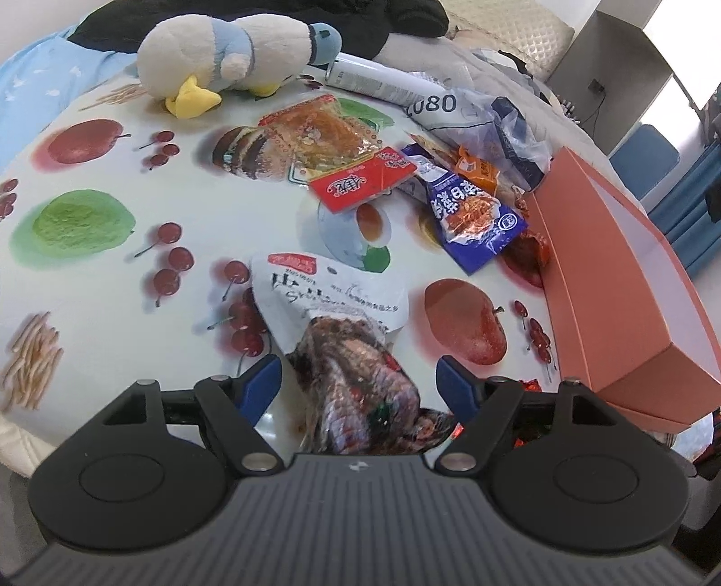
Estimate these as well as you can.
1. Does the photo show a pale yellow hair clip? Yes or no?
No.
